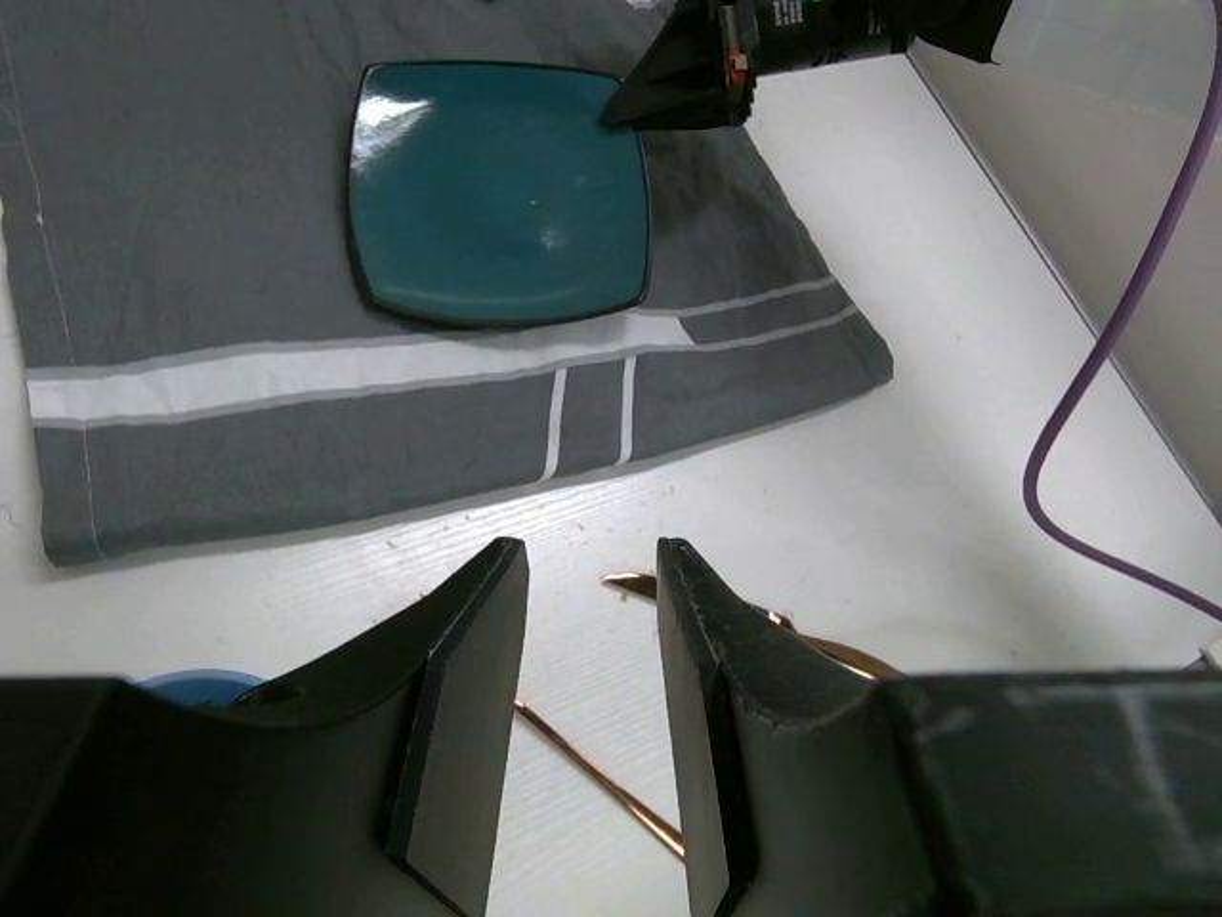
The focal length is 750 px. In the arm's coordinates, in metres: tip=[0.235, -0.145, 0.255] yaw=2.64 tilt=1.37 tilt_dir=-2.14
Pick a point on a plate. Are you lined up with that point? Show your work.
Plate: pixel (499, 209)
Going straight down, the gripper lands at: (428, 724)
Gap right in the picture ~ 0.008 m
Gap up in the picture ~ 0.314 m
Picture right, in the arm's axes = (cos(yaw), sin(yaw)) = (cos(2.64), sin(2.64)) = (-0.877, 0.481)
Picture up, in the arm's axes = (-sin(yaw), cos(yaw)) = (-0.481, -0.877)
Move = gap right * picture right + gap up * picture up = 0.008 * (-0.877, 0.481) + 0.314 * (-0.481, -0.877) = (-0.158, -0.272) m
New position = tip + move = (0.235, -0.145) + (-0.158, -0.272) = (0.077, -0.417) m
Distance to move = sqrt((-0.158)**2 + (-0.272)**2) = 0.315 m
Lined up (within 0.02 m)? 0.315 >= 0.02, so no
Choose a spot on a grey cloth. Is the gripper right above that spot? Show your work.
Grey cloth: pixel (176, 132)
Going straight down, the gripper lands at: (428, 724)
Gap right in the picture ~ -0.183 m
Gap up in the picture ~ 0.322 m
Picture right, in the arm's axes = (cos(yaw), sin(yaw)) = (cos(2.64), sin(2.64)) = (-0.877, 0.481)
Picture up, in the arm's axes = (-sin(yaw), cos(yaw)) = (-0.481, -0.877)
Move = gap right * picture right + gap up * picture up = -0.183 * (-0.877, 0.481) + 0.322 * (-0.481, -0.877) = (0.006, -0.370) m
New position = tip + move = (0.235, -0.145) + (0.006, -0.370) = (0.241, -0.515) m
Distance to move = sqrt(0.006**2 + (-0.370)**2) = 0.370 m
Lined up (within 0.02 m)? 0.370 >= 0.02, so no
